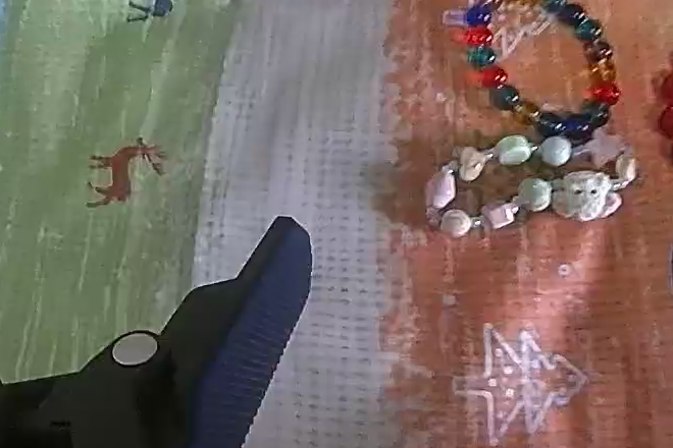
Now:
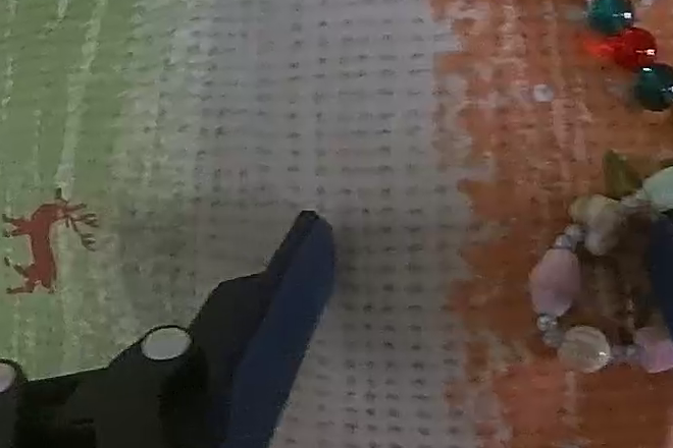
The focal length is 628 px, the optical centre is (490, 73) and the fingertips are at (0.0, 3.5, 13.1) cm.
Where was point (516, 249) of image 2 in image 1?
[420, 177]
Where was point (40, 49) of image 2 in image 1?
[128, 54]
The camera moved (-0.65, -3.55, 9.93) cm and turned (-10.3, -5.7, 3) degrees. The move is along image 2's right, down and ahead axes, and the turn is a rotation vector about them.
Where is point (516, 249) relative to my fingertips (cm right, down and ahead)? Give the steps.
Same point in image 1: (420, 177)
Lens distortion: small
Corrected for the turn = (420, 177) rotated by (10.3, 5.7, -3) degrees = (486, 65)
Shift in y = 65 - 249 = -184 px
Pixels from centre = 65 - 73 = -8 px
Depth = (focal length * move down - pixels from centre * move ahead) / shift = (628 * (-3.55) - (-8) * 9.93) / (-184) = (-2229.4 - (-79.44)) / (-184) = -2149.96 / (-184) = 11.7 cm
Right of the camera = (x - centre x) * depth / focal length = (516 - 490) * 11.7 / 628 = 0.5 cm
Down from the camera = (y - centre y) * depth / focal length = (249 - 73) * 11.7 / 628 = 3.3 cm
From the fingertips = (right, down, depth) - fingertips = (0.5, 3.3, 11.7) - (0.0, 3.5, 13.1) = (0.5, -0.2, -1.4) cm
Between the fingers? yes
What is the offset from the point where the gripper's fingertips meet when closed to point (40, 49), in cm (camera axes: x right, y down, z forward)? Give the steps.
Same point in image 1: (128, 54)
Lens distortion: too large to triangulate
Depth by eye ~ 13.6 cm
Right of the camera ~ -12.0 cm
Down from the camera ~ -0.6 cm
From the fingertips = (right, down, depth) - fingertips = (-12.0, -0.6, 13.6) - (0.0, 3.5, 13.1) = (-12.0, -4.1, 0.5) cm
Between the fingers? no
